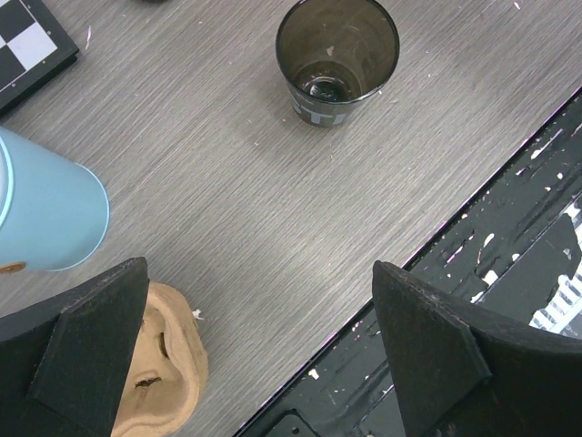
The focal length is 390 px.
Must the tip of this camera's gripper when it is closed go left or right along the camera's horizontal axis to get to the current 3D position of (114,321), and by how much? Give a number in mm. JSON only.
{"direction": "left", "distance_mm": 40}

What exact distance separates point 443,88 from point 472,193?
103 millimetres

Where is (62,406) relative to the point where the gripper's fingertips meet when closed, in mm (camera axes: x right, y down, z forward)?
(-38, 23, -66)

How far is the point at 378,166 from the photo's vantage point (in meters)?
0.37

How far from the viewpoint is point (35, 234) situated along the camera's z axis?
0.854 feet

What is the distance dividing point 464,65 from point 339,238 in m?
0.20

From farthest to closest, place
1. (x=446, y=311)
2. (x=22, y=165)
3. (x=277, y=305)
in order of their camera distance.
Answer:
(x=277, y=305) → (x=22, y=165) → (x=446, y=311)

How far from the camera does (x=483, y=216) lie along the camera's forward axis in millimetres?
367

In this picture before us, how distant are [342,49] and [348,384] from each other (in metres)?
0.29

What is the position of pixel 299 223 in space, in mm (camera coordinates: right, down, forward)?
(7, 5, 363)

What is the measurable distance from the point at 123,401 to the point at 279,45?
290mm

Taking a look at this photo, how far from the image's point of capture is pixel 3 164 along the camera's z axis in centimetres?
21.9

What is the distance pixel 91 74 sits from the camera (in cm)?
37.6

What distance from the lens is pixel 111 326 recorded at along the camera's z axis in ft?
0.36

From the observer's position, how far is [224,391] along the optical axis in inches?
13.51

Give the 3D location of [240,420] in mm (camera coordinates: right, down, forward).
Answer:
(-45, 177, 341)

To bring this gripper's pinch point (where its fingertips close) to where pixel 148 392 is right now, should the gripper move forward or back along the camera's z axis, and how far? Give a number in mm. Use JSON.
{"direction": "forward", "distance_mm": 145}

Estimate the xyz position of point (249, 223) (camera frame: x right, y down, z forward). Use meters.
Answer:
(-0.039, 0.005, 0.362)

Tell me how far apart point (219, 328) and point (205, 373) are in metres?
0.06

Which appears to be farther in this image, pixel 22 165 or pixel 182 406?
pixel 182 406

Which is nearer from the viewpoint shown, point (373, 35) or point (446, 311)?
point (446, 311)

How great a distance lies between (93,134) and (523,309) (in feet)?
1.40

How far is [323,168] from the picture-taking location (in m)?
0.37

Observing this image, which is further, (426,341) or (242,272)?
(242,272)

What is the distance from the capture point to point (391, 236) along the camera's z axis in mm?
363

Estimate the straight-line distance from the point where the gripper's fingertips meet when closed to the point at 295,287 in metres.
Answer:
0.21

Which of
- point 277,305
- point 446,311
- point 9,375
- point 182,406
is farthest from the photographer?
point 277,305
